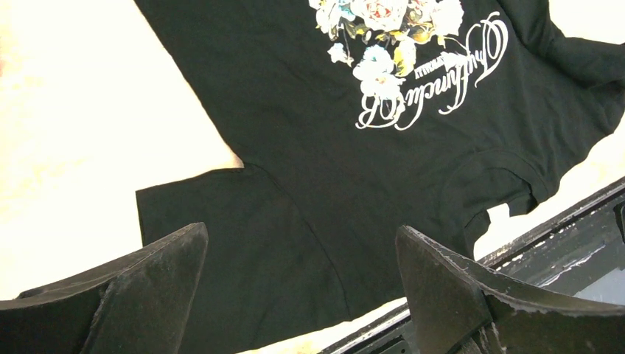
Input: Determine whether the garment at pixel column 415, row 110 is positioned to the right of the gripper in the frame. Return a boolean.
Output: True
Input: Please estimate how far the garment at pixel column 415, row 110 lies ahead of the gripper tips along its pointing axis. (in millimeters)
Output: 229 millimeters.
